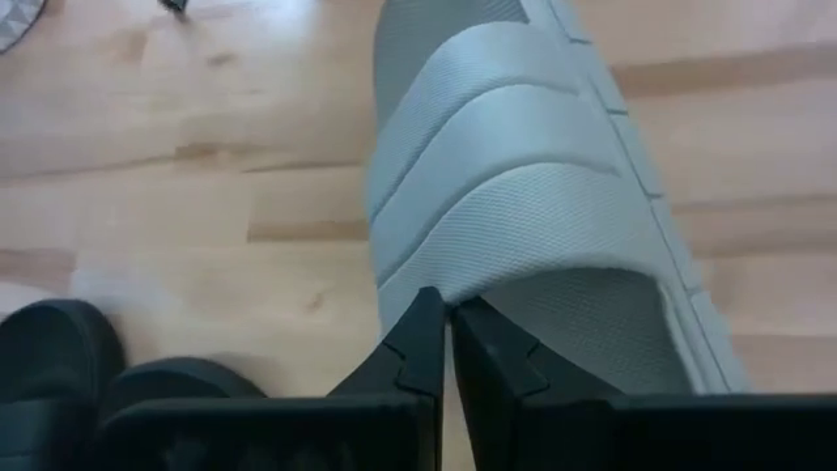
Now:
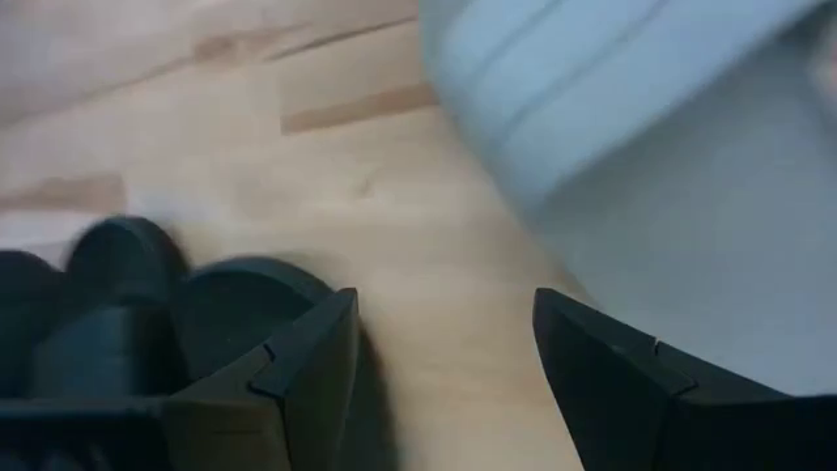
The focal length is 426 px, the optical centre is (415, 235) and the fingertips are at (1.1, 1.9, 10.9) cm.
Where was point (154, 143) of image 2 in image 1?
[117, 228]
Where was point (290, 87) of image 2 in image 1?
[263, 200]
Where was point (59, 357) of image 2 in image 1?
out of view
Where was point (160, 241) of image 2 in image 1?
[99, 328]
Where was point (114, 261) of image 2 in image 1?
[43, 345]
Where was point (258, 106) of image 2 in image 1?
[228, 211]
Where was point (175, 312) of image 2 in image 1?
[103, 411]
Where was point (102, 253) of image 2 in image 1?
[31, 335]
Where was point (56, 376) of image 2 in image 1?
out of view
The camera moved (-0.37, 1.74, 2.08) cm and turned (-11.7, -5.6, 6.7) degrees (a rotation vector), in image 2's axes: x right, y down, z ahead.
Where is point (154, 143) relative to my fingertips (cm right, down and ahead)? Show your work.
Same point in image 1: (117, 228)
Lens distortion: small
Without the rotation = (117, 228) rotated by (11.7, 5.6, -6.7) degrees = (167, 174)
Shift in y = 174 − 143 = 31 px
Pixels from centre = 174 − 235 = -61 px
Depth = (focal length × move down − pixels from centre × move ahead) ÷ shift = (426 × 1.74 − (-61) × 2.08) ÷ 31 = (741.24 − (-126.88)) ÷ 31 = 868.12 ÷ 31 = 28.0 cm
Right of the camera ≈ -17.3 cm
Down from the camera ≈ -6.1 cm
From the fingertips = (right, down, depth) − fingertips = (-17.3, -6.1, 28.0) − (1.1, 1.9, 10.9) = (-18.4, -8.0, 17.1) cm
Would the fingertips close on that exact spot? no
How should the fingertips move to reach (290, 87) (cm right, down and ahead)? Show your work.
Same point in image 1: (263, 200)
Lens distortion: small
Without the rotation = (263, 200) rotated by (11.7, 5.6, -6.7) degrees = (296, 128)
Shift in y = 128 − 87 = 41 px
Pixels from centre = 128 − 235 = -107 px
Depth = (focal length × move down − pixels from centre × move ahead) ÷ shift = (426 × 1.74 − (-107) × 2.08) ÷ 41 = (741.24 − (-222.56)) ÷ 41 = 963.8 ÷ 41 = 23.5 cm
Right of the camera = (x − centre x) × depth ÷ focal length = (290 − 415) × 23.5 ÷ 426 = -6.9 cm
Down from the camera = (y − centre y) × depth ÷ focal length = (87 − 235) × 23.5 ÷ 426 = -8.2 cm
From the fingertips = (right, down, depth) − fingertips = (-6.9, -8.2, 23.5) − (1.1, 1.9, 10.9) = (-8.0, -10.1, 12.6) cm
Would the fingertips close on that exact spot? no
